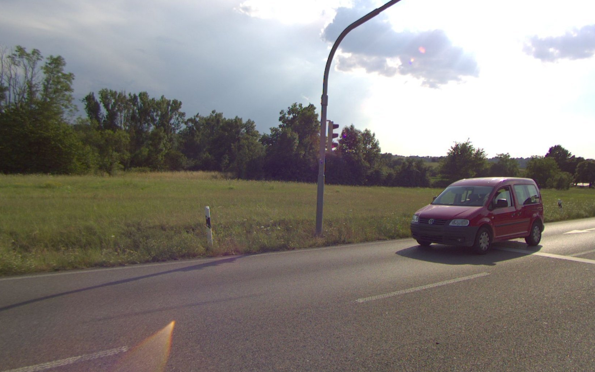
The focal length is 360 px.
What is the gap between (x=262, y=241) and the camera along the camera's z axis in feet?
29.1

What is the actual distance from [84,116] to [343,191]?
35346 millimetres

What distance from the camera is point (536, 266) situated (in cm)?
697

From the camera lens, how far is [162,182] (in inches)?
735

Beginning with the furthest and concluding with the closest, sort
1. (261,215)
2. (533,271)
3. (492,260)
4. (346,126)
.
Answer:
(346,126)
(261,215)
(492,260)
(533,271)

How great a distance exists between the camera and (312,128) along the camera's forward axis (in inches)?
2320

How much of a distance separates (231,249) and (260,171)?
43.3 meters

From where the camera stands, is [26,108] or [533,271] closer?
[533,271]

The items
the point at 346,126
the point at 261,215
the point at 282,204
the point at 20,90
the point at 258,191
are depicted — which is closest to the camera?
the point at 261,215

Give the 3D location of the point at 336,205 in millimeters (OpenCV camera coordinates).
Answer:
(1643, 784, 14905)

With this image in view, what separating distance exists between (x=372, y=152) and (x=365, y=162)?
6573mm

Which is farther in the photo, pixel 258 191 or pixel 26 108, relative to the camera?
pixel 26 108

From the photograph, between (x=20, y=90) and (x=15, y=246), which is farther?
(x=20, y=90)

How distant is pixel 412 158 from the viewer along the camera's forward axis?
64.4 metres

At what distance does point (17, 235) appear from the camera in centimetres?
739

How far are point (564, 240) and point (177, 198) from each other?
12.8m

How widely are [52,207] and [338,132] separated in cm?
5248

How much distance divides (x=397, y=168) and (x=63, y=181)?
55150 millimetres

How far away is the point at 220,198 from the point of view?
1440cm

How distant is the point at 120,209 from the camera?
401 inches

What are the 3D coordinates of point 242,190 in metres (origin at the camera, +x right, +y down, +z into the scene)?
(-2.83, 0.23, 18.37)

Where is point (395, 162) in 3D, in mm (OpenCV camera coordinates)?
(18086, -4089, 65990)

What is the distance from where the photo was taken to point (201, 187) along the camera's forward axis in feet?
60.8
